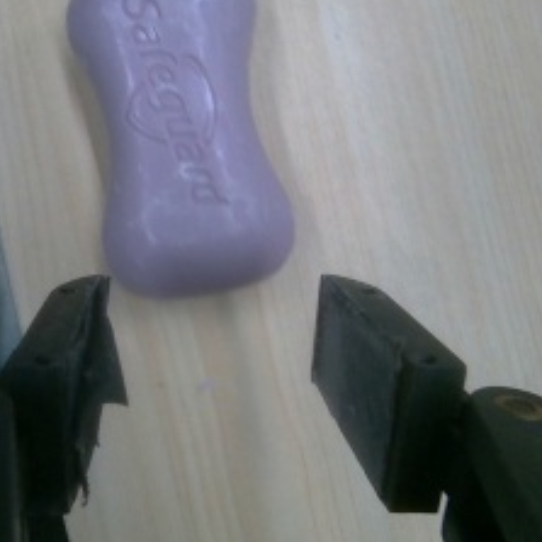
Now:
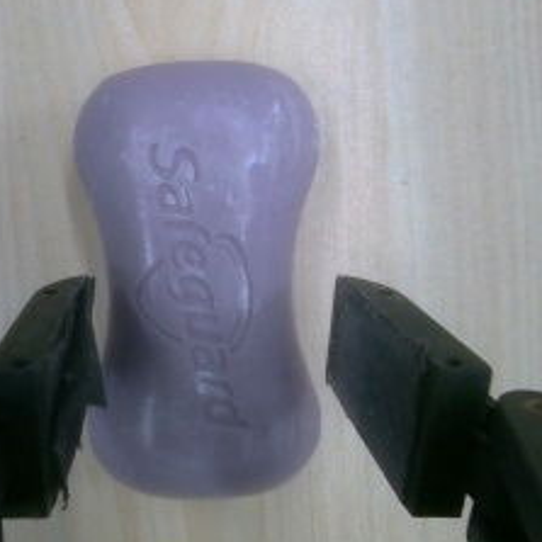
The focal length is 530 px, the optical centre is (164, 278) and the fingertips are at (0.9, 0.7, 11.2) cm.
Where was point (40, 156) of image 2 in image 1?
[43, 63]
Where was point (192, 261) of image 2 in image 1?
[165, 79]
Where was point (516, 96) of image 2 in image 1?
out of view
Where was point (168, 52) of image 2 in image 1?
out of view
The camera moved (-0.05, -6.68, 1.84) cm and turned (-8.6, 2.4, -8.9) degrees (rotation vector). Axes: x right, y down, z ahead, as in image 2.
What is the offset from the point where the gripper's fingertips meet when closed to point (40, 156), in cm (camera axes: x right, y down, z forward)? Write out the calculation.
In image 1: (43, 63)
Lens distortion: small
Corrected for the turn = (43, 63) rotated by (8.6, -2.4, 8.9) degrees = (53, -59)
Parallax in y = -59 − 156 = -215 px
Pixels from centre = -59 − 278 = -337 px
Depth = (focal length × move down − pixels from centre × move ahead) ÷ parallax = (530 × (-6.68) − (-337) × 1.84) ÷ (-215) = (-3540.4 − (-620.08)) ÷ (-215) = -2920.32 ÷ (-215) = 13.6 cm
Right of the camera = (x − centre x) × depth ÷ focal length = (40 − 164) × 13.6 ÷ 530 = -3.2 cm
Down from the camera = (y − centre y) × depth ÷ focal length = (156 − 278) × 13.6 ÷ 530 = -3.1 cm
From the fingertips = (right, down, depth) − fingertips = (-3.2, -3.1, 13.6) − (0.9, 0.7, 11.2) = (-4.1, -3.8, 2.4) cm
Would the fingertips close on that exact spot? no
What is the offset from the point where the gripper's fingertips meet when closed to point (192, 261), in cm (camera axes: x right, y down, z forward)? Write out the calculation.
In image 1: (165, 79)
Lens distortion: small
Corrected for the turn = (165, 79) rotated by (8.6, -2.4, 8.9) degrees = (182, -16)
Parallax in y = -16 − 261 = -277 px
Pixels from centre = -16 − 278 = -294 px
Depth = (focal length × move down − pixels from centre × move ahead) ÷ parallax = (530 × (-6.68) − (-294) × 1.84) ÷ (-277) = (-3540.4 − (-540.96)) ÷ (-277) = -2999.44 ÷ (-277) = 10.8 cm
Right of the camera = (x − centre x) × depth ÷ focal length = (192 − 164) × 10.8 ÷ 530 = 0.6 cm
Down from the camera = (y − centre y) × depth ÷ focal length = (261 − 278) × 10.8 ÷ 530 = -0.3 cm
From the fingertips = (right, down, depth) − fingertips = (0.6, -0.3, 10.8) − (0.9, 0.7, 11.2) = (-0.3, -1.0, -0.4) cm
Would the fingertips close on that exact spot? maybe
